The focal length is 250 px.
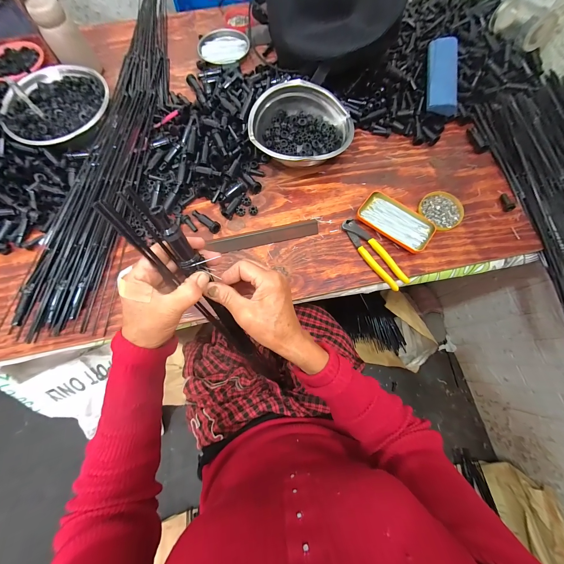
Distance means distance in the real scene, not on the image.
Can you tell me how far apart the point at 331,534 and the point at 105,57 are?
45.19 inches

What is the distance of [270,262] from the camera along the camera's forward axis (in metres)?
0.484

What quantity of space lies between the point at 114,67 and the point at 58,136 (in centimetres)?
34.6

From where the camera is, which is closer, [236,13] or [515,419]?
[236,13]

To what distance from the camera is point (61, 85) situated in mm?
609

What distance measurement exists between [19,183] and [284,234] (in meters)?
0.558

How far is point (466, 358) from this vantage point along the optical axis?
3.613 feet

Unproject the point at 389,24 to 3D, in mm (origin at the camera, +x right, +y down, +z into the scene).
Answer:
(206, -491, 470)

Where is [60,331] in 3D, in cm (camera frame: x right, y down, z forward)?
(-40.0, 9.0, 44.6)

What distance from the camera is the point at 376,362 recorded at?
116.8 centimetres

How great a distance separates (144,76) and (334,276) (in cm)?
72.2

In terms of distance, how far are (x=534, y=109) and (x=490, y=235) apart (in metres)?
0.341

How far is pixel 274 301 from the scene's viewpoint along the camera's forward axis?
273mm

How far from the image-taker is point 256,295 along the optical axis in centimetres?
27.7

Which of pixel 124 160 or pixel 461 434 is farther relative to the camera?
pixel 461 434

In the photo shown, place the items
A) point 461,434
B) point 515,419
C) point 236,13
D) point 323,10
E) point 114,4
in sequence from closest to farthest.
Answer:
1. point 323,10
2. point 236,13
3. point 515,419
4. point 461,434
5. point 114,4

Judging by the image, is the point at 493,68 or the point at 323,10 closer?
the point at 323,10

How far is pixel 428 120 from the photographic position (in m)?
0.589

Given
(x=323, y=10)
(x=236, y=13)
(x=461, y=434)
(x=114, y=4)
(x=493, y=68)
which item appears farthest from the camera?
(x=114, y=4)

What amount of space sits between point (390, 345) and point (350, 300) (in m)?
0.268

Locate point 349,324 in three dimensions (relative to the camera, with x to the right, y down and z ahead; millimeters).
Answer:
(305, 190, 1104)

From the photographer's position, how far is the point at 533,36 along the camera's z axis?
586 millimetres

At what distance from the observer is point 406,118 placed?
56.2cm
